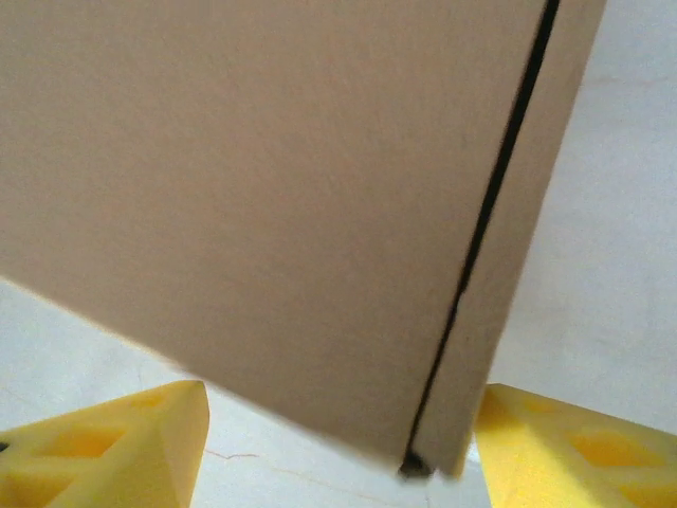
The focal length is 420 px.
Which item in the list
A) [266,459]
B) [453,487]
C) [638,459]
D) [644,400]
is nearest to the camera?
[638,459]

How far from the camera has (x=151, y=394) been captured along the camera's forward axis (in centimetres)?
8.2

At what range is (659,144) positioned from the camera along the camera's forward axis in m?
0.14

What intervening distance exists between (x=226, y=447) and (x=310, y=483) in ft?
0.14

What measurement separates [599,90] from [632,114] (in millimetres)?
13

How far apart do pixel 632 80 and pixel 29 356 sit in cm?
32.2

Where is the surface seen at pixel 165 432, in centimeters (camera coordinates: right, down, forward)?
(-3.0, 3.2, 7.3)

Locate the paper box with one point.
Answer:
(274, 191)

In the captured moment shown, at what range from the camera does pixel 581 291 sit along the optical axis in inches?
5.66

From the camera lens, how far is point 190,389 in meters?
0.09

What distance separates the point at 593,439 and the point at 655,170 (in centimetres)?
10.8

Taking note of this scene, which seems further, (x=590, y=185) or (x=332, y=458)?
(x=332, y=458)

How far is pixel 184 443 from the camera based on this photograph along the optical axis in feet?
0.27

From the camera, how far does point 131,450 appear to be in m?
0.06

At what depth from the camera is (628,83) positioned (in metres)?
0.14

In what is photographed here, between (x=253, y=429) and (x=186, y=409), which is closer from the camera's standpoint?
(x=186, y=409)

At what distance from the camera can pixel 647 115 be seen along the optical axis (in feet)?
0.45

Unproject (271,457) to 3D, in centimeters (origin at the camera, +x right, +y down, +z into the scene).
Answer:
(-2.9, 9.2, 18.7)
